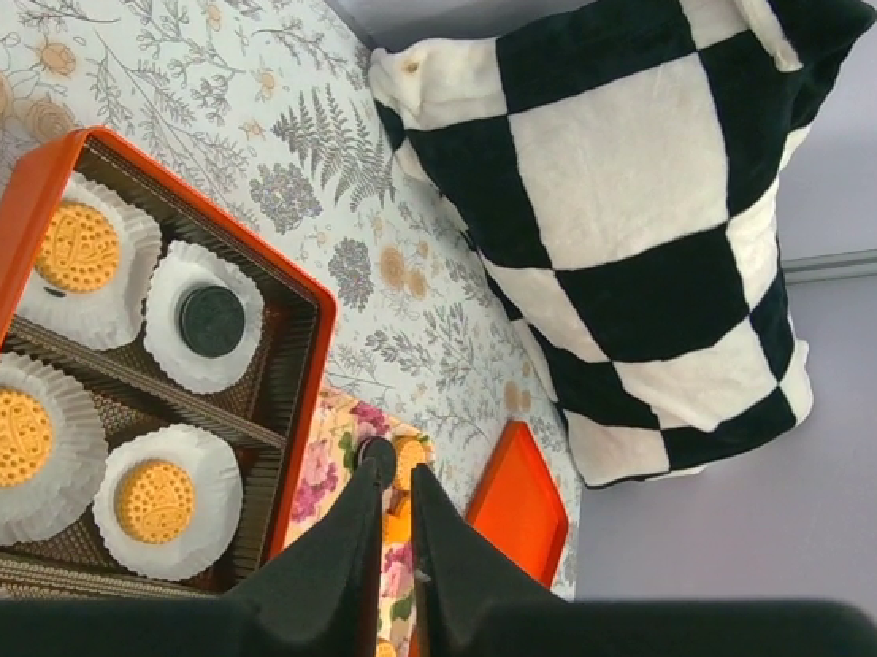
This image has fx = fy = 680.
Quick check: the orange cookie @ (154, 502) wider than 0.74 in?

Yes.

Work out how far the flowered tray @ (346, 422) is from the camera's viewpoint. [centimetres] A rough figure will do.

56 cm.

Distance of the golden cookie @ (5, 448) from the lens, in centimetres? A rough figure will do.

33 cm.

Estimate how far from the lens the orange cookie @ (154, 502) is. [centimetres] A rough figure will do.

40 cm.

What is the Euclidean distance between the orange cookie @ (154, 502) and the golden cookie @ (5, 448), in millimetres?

91 mm.

